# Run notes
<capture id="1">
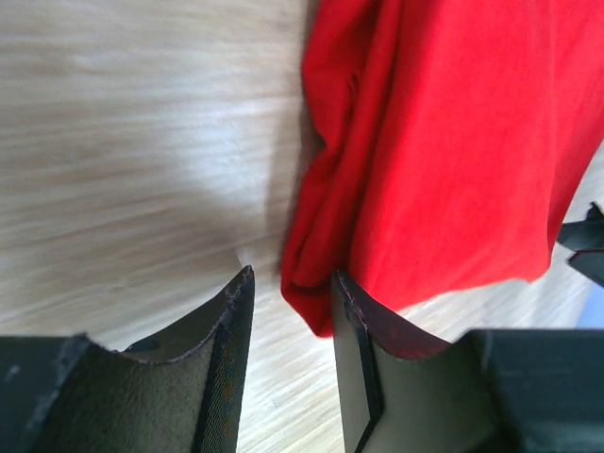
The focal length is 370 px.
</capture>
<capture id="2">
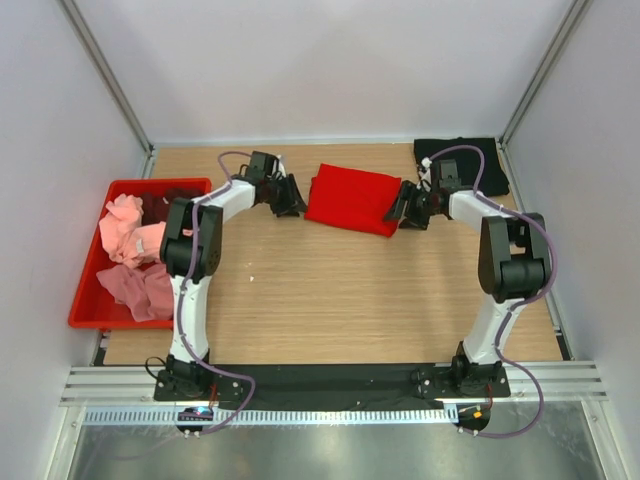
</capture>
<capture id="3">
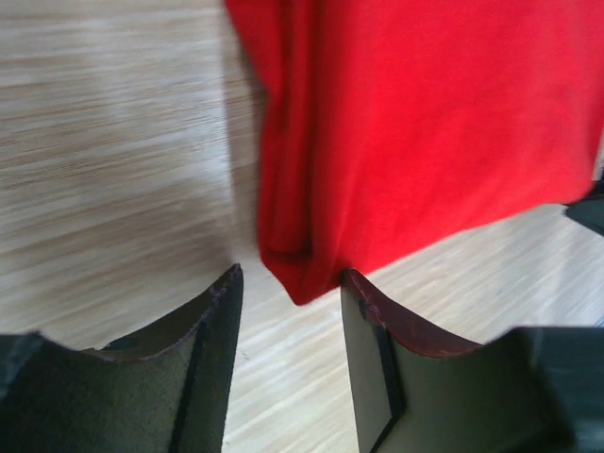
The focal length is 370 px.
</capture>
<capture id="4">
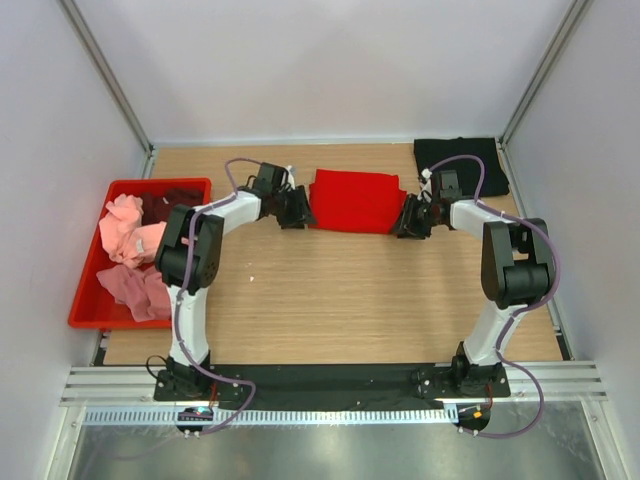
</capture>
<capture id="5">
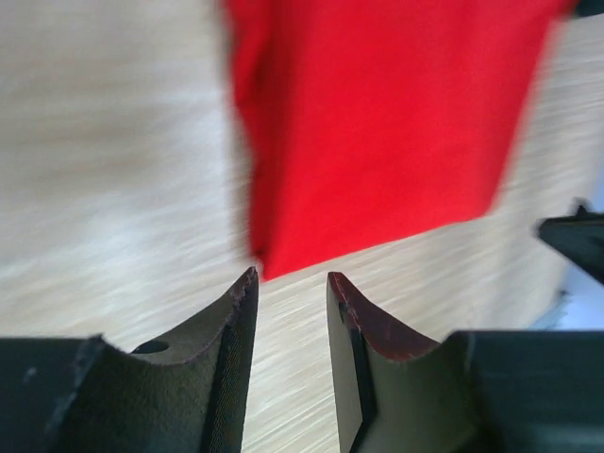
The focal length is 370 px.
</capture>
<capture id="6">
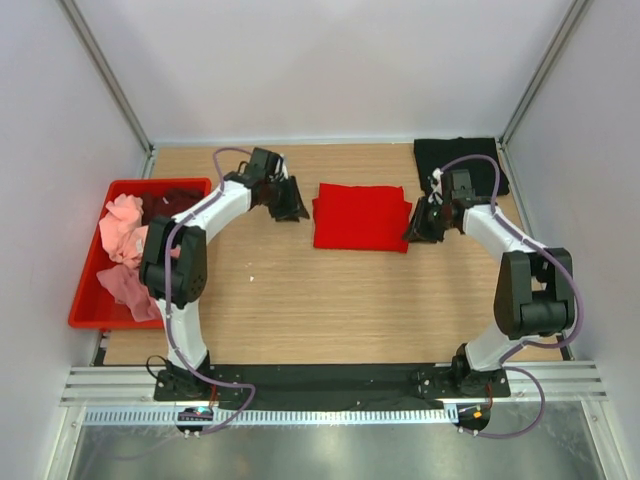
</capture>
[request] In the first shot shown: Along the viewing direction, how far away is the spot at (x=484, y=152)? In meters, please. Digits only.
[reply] 0.181
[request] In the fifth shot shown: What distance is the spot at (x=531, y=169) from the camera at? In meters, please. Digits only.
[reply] 0.420
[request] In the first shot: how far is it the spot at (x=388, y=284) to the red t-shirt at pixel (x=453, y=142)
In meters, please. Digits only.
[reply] 0.070
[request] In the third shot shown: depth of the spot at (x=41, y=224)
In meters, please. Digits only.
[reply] 0.107
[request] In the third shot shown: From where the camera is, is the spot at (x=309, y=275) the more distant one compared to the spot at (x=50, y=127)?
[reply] Yes
